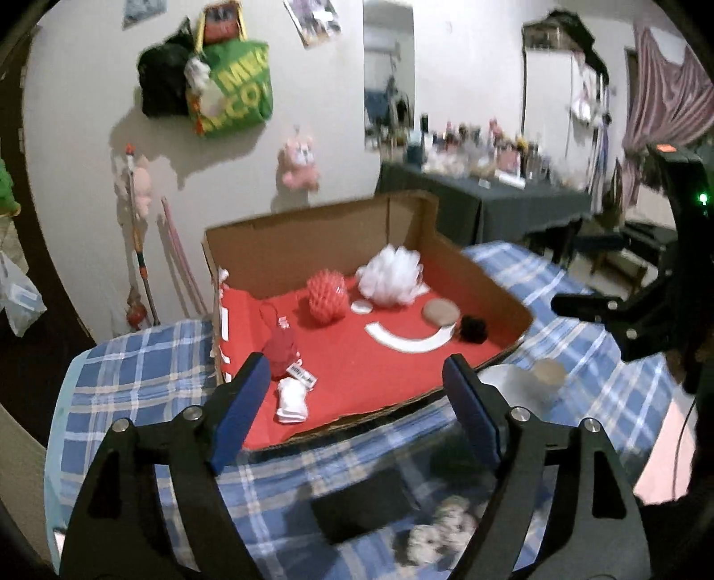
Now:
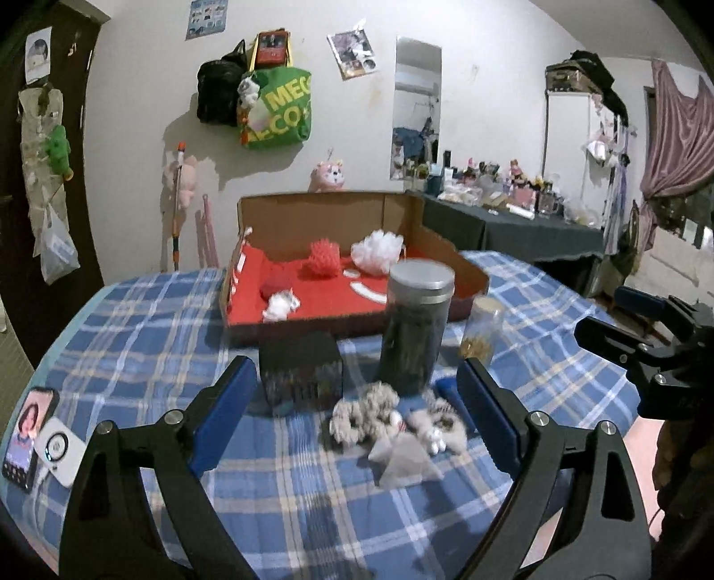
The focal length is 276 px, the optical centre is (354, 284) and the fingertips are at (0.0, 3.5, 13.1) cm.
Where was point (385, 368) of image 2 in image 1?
[440, 458]
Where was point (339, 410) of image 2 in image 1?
[417, 539]
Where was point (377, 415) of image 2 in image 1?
[452, 530]
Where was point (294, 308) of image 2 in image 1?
[311, 386]
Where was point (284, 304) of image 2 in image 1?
[298, 387]
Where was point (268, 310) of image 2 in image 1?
[282, 407]
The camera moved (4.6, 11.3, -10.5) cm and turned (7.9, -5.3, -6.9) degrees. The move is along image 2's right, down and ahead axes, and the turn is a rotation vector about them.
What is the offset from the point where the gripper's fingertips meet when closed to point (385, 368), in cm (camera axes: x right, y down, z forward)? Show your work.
Same point in image 1: (440, 458)
Lens distortion: too large to triangulate
Estimated depth ≈ 25.8 cm
Right of the camera ≈ 3.0 cm
Down from the camera ≈ 8.1 cm
Offset = (right, down, depth) − fingertips = (3.0, 8.1, 25.8) − (0.0, 3.5, 13.1) = (3.0, 4.6, 12.7) cm
Between the fingers? no
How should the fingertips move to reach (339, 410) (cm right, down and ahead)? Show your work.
Same point in image 1: (417, 539)
Lens distortion: too large to triangulate
Estimated depth ≈ 21.0 cm
Right of the camera ≈ -1.2 cm
Down from the camera ≈ 10.3 cm
Offset = (right, down, depth) − fingertips = (-1.2, 10.3, 21.0) − (0.0, 3.5, 13.1) = (-1.2, 6.8, 7.9) cm
Between the fingers? no
